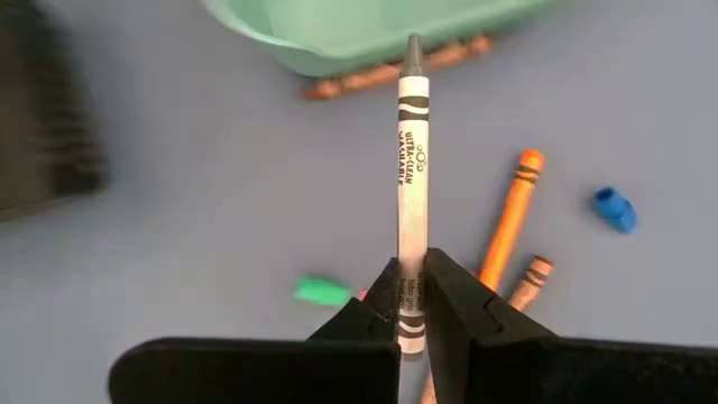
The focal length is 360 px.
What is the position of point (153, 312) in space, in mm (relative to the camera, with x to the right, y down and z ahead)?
(-101, 51, 174)

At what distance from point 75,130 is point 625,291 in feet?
0.857

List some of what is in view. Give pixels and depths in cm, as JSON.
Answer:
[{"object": "white-wrapped crayon", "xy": [412, 192], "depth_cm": 9.3}]

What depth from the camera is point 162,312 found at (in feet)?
0.570

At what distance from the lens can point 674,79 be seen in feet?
0.562

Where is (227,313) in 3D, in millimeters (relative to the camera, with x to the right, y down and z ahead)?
(-65, 52, 173)

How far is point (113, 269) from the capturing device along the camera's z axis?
0.174 metres

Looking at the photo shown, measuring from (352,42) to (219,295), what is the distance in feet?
0.446

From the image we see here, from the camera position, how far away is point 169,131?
0.173m

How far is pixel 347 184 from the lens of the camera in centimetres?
17.2

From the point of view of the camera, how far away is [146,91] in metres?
0.173

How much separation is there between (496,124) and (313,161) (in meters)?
0.088

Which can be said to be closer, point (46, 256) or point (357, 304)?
point (357, 304)

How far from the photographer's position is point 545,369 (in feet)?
0.113

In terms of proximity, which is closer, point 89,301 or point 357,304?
point 357,304

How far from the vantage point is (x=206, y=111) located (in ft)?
0.567

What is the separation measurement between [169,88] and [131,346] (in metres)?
0.126
